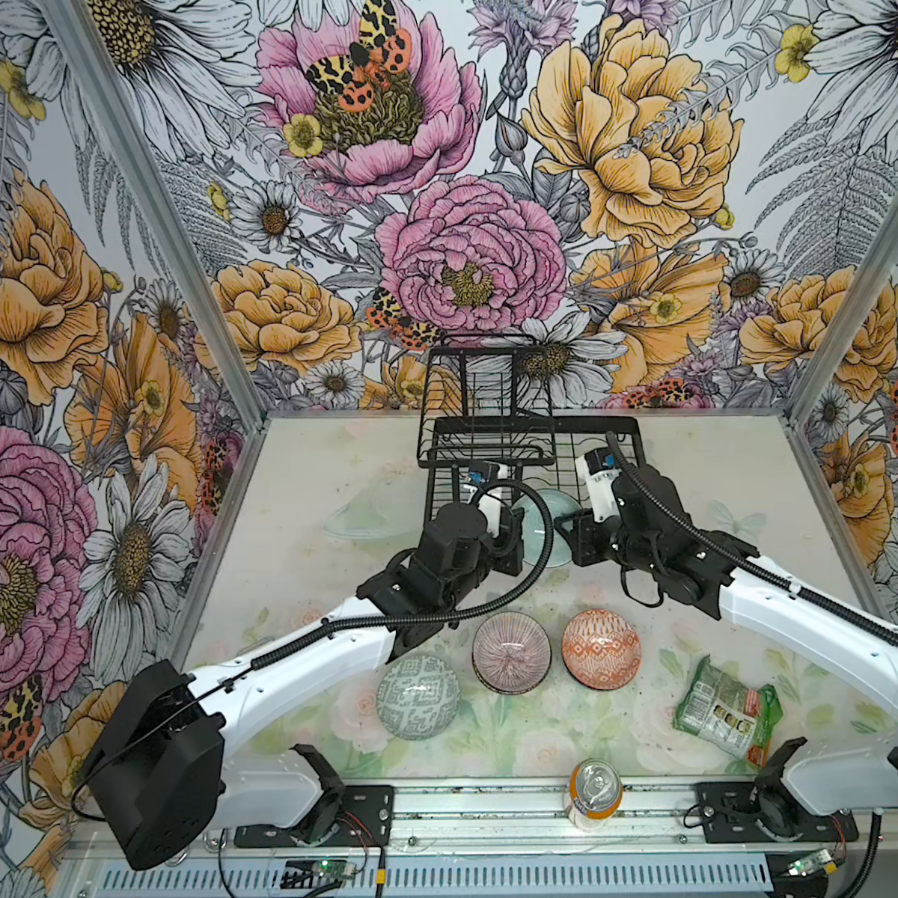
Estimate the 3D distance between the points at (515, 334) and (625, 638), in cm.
60.5
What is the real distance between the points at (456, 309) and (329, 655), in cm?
74.1
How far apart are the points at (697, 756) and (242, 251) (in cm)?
109.0
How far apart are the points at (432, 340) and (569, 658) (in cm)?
65.6
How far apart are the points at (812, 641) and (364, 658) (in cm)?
41.1
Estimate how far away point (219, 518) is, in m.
1.122
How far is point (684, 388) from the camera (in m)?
1.241
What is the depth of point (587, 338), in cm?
113.0
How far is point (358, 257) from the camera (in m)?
1.005
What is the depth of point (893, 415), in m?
0.982
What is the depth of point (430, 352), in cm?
99.7
